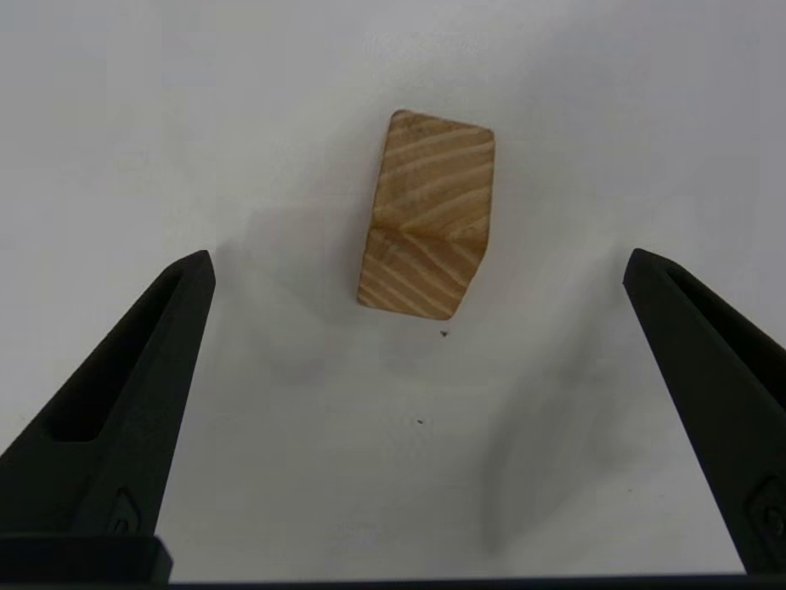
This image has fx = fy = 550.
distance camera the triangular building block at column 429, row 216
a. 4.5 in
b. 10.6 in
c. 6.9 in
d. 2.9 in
a. 4.5 in

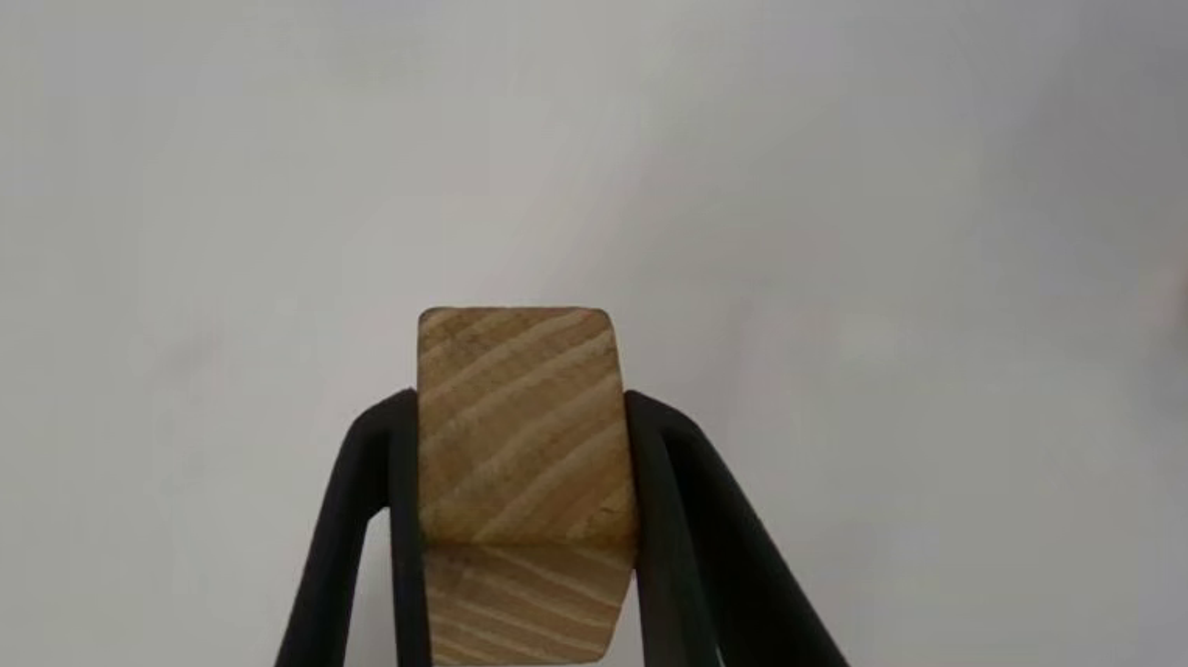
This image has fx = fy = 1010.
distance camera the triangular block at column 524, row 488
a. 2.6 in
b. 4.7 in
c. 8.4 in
b. 4.7 in

